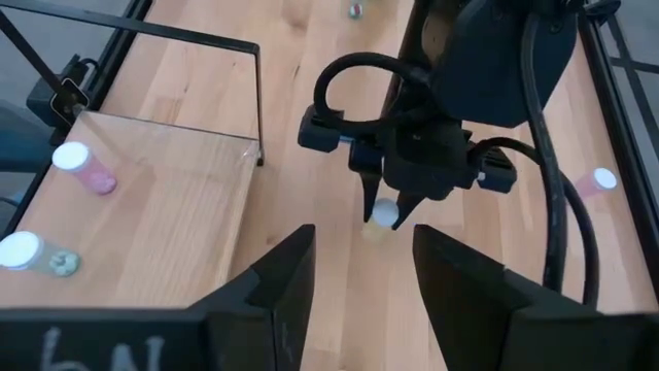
### If a strip of tape covers one side edge of the picture far enough to hide the yellowish bottle at (383,220) but not the pink bottle at (76,161), which edge is it on: left or right?
right

### Does nudging the white cap at (22,245) on its left side, as the camera sees it, move it farther or closer, relative to the yellowish bottle at (383,220)?
closer

### Are both of these false from the camera's view: 'the pink bottle at (76,161) is right of the gripper' and 'the gripper is left of the pink bottle at (76,161)'?
yes

